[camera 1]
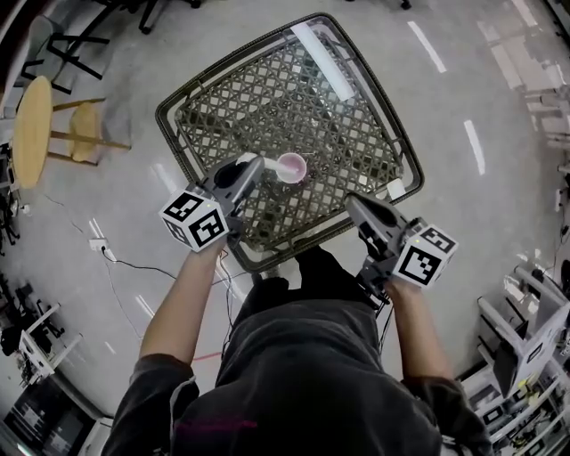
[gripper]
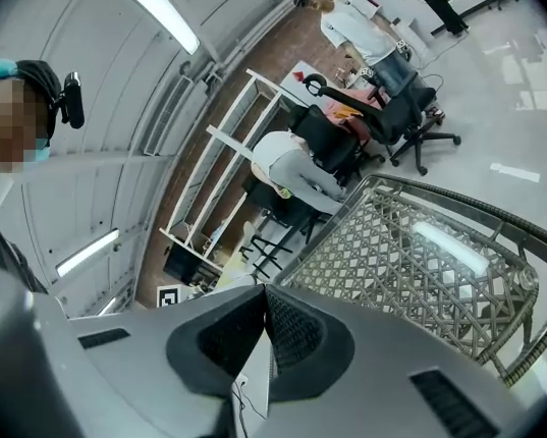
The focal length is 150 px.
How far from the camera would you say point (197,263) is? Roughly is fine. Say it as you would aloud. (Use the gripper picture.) two hundred ninety-five centimetres
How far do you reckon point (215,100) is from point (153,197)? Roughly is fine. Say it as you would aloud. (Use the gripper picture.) two hundred thirty-four centimetres
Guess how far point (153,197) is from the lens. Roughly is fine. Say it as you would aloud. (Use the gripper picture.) two hundred seventy-nine centimetres
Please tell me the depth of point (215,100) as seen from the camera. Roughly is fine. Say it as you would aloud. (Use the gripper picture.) two hundred thirteen centimetres
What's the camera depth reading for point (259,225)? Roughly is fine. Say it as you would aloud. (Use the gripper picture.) two hundred eighty-two centimetres
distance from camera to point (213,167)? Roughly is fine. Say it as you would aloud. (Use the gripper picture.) two hundred fifty-six centimetres
